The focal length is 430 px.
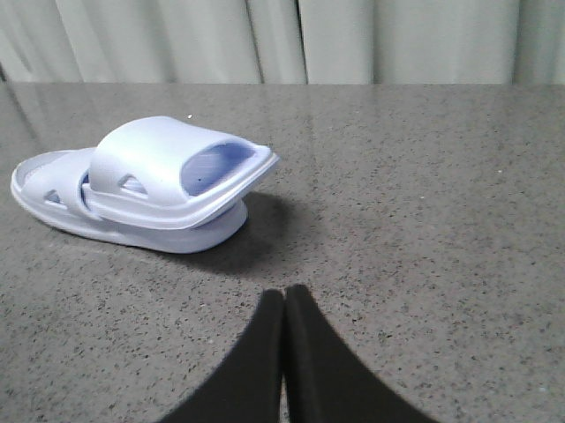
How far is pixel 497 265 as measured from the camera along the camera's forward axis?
289 millimetres

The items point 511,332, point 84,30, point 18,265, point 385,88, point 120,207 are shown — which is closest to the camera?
point 511,332

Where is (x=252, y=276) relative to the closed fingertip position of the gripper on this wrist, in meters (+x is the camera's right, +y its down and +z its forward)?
(-0.025, 0.022, 0.197)

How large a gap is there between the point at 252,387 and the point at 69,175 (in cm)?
35.0

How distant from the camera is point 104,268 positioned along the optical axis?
34.8 cm

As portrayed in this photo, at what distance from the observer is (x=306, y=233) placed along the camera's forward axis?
1.140 ft

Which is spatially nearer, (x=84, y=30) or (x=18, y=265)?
(x=18, y=265)

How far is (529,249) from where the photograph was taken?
297 millimetres

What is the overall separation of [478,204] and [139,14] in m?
0.59

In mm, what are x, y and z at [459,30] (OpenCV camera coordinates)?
(207, -206, 520)

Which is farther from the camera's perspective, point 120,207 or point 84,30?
point 84,30

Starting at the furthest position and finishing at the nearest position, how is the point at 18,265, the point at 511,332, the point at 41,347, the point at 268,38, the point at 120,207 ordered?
1. the point at 268,38
2. the point at 18,265
3. the point at 120,207
4. the point at 41,347
5. the point at 511,332

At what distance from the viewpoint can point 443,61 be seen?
551mm

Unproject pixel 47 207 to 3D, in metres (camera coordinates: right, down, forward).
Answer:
(-0.213, 0.005, 0.390)

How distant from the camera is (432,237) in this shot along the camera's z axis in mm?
322

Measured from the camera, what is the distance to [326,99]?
0.58 m

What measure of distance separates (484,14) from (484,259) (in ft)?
1.11

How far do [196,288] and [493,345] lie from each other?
0.637 feet

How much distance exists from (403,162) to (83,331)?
0.30 m

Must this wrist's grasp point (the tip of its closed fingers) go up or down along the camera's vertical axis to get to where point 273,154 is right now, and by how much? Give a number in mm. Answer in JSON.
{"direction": "up", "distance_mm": 68}

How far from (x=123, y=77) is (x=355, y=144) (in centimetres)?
49.9

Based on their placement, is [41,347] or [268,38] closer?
[41,347]

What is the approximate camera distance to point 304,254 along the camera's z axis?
32.7 cm

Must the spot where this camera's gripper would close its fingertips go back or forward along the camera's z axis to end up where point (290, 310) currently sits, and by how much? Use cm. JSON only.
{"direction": "back", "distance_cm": 1.9}

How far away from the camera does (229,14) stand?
0.62 meters

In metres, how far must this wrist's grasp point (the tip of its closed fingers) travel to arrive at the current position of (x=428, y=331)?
0.17

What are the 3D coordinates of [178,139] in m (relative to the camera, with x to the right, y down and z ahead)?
(-0.077, -0.045, 0.312)
